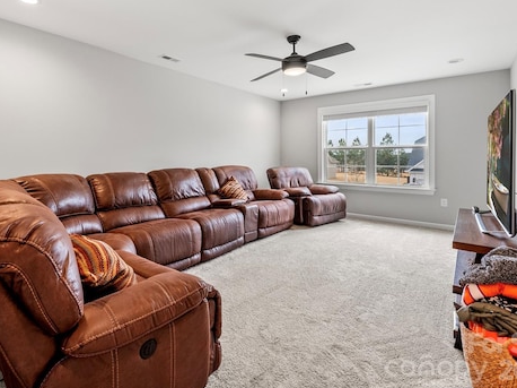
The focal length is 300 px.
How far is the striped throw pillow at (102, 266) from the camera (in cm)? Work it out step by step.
Opposite edges: (70, 235), (135, 281)
Actual span ≈ 35.2 cm
Apparent span = √((135 − 70)² + (281 − 235)²) = 80 px
Distance = focal length × actual span ÷ apparent span = 300 × 35.2 ÷ 80 = 132.0 cm
